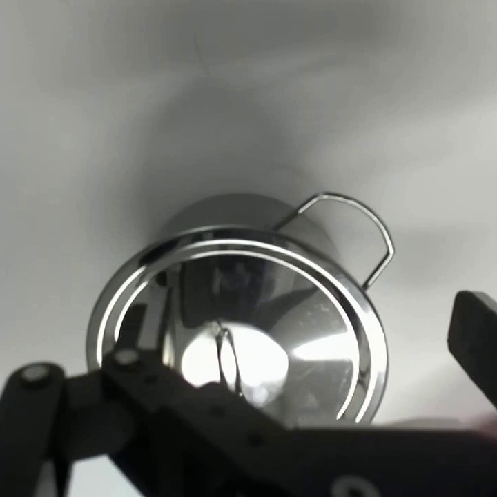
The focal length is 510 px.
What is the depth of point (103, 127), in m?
0.214
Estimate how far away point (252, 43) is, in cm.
19.6
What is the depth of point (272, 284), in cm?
15.8
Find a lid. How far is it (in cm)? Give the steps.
Position in the image: (231, 299)
Endpoints: (112, 279), (386, 359)
Size in the image = sqrt((386 - 112)^2 + (359 - 279)^2) = 285 px
Physical size: about 9.0 cm
Depth = focal length * physical size / size in the image = 510 * 9.0 / 285 = 16.1 cm
